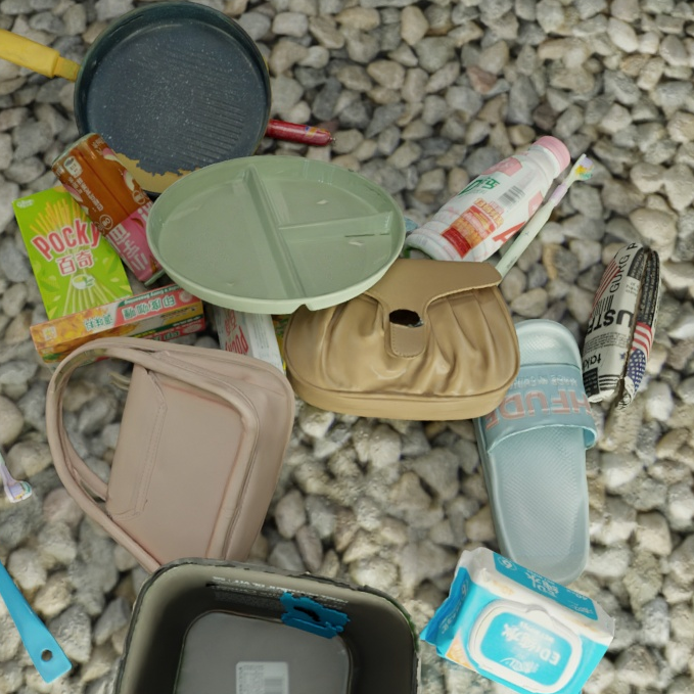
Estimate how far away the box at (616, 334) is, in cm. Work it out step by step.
Edges: (640, 244), (603, 402)
Real span ≈ 15.3 cm
Apparent span = sqrt((640 - 603)^2 + (402 - 244)^2) = 162 px
Focal length ≈ 940 px
Distance = focal length * real span / apparent span = 940 * 15.3 / 162 = 88.8 cm
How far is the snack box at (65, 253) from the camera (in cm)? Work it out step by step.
Edges: (52, 188), (91, 308)
Real span ≈ 12.5 cm
Apparent span = sqrt((91 - 52)^2 + (308 - 188)^2) = 126 px
Distance = focal length * real span / apparent span = 940 * 12.5 / 126 = 93.3 cm
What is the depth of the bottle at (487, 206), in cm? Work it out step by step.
Edges: (430, 258), (565, 145)
Real span ≈ 17.3 cm
Apparent span = sqrt((565 - 430)^2 + (258 - 145)^2) = 176 px
Distance = focal length * real span / apparent span = 940 * 17.3 / 176 = 92.4 cm
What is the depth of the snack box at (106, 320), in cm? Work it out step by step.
Edges: (36, 349), (203, 303)
Real span ≈ 16.2 cm
Apparent span = sqrt((203 - 36)^2 + (349 - 303)^2) = 173 px
Distance = focal length * real span / apparent span = 940 * 16.2 / 173 = 88.0 cm
